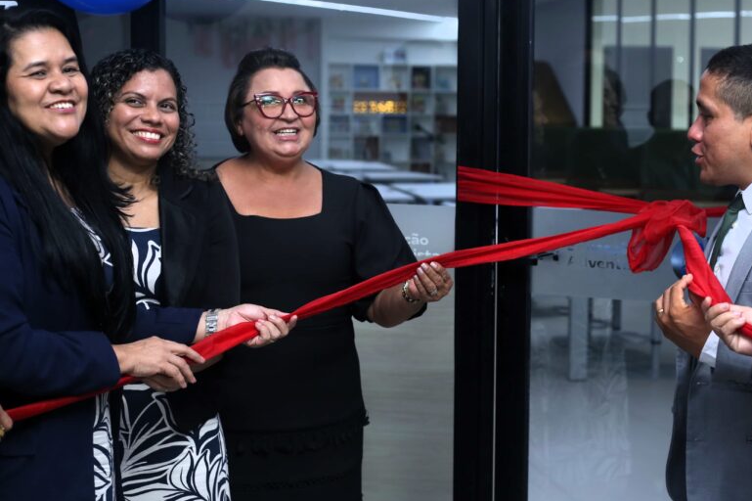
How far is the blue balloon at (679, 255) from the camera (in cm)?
285.2
